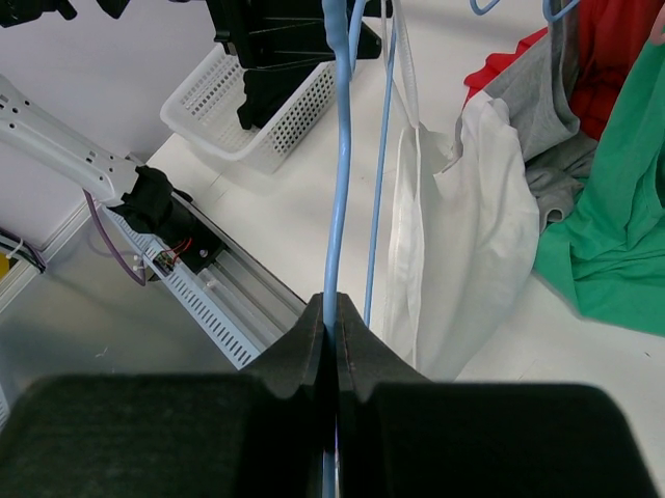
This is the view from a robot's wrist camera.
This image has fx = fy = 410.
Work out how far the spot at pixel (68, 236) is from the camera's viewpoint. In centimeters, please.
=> 84.2
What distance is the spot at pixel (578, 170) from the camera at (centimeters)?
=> 49.0
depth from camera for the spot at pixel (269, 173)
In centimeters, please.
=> 69.6
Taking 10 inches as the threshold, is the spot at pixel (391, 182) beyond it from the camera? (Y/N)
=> Y
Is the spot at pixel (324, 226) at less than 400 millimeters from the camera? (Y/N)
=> N
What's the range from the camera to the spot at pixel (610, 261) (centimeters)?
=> 42.7
